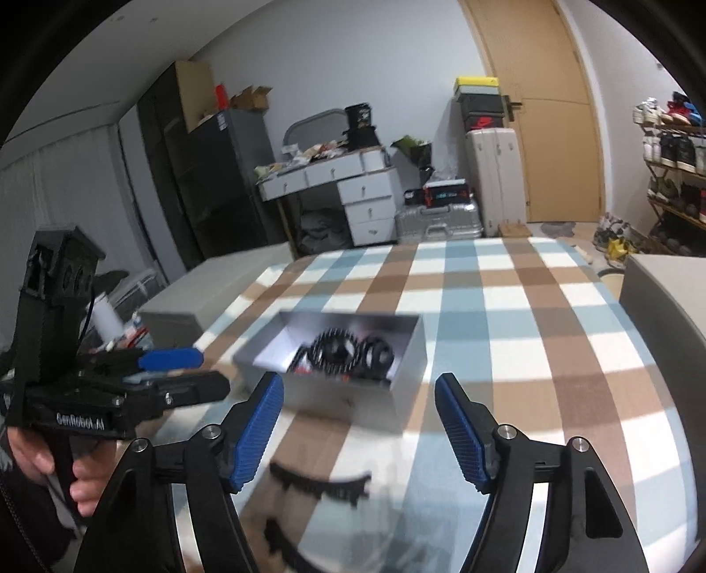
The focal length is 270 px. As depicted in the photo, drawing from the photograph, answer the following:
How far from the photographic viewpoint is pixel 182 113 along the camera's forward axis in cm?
158.5

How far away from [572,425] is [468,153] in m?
1.83

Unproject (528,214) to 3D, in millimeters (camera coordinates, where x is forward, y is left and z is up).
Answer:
(1785, -1342, 725)

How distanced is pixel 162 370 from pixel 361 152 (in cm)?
167.1

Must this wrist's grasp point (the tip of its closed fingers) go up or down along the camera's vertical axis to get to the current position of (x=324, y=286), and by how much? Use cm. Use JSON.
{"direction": "up", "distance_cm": 7.3}

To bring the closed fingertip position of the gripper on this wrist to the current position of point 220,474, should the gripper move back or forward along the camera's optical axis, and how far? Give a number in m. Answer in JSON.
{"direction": "back", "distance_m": 0.070}

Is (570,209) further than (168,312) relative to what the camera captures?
Yes

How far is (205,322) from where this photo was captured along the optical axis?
0.48m

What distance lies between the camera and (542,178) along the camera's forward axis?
1.59 m

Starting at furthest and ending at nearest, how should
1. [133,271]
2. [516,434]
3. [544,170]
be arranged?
[133,271]
[544,170]
[516,434]

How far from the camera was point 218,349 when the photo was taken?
410mm

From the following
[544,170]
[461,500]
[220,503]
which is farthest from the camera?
[544,170]

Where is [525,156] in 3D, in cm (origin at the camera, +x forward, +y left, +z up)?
(154.9, -124.7, 112.7)

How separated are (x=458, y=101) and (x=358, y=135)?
758mm

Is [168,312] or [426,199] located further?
[426,199]

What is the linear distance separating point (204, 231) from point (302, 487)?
2.59m

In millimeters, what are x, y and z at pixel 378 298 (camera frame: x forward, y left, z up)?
(434, -28, 10)

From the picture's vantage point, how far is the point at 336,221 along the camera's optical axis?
1.99m

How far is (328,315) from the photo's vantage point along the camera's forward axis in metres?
0.30

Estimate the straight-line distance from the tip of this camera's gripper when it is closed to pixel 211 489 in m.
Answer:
0.09

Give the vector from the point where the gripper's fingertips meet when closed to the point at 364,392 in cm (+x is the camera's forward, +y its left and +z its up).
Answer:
(6.7, -0.2, -2.9)

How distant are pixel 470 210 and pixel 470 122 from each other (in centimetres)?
62.5

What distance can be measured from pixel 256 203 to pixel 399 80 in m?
1.46

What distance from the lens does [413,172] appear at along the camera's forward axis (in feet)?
5.97

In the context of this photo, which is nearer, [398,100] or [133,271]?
[398,100]

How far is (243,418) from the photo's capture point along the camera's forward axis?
83 mm

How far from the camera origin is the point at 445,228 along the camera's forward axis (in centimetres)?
137.4
